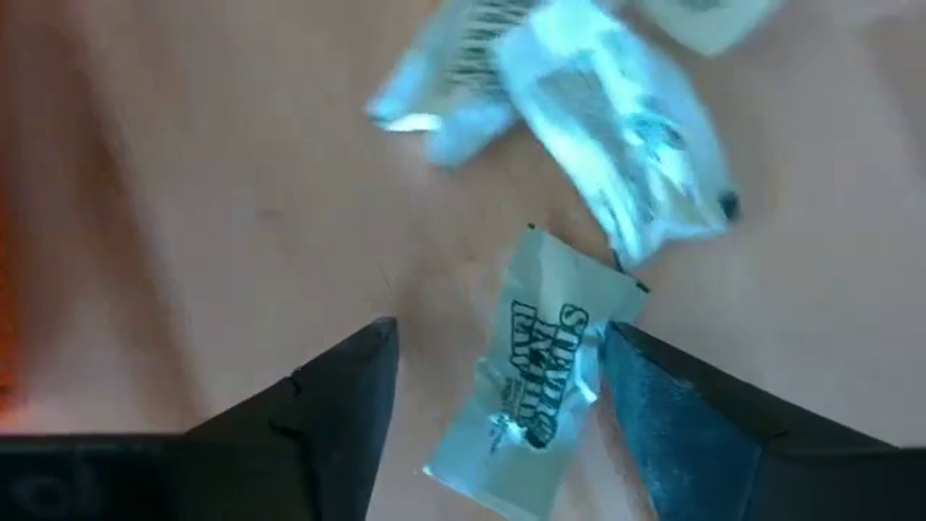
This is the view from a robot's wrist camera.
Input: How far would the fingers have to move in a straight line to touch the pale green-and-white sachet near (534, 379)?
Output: 0.9 centimetres
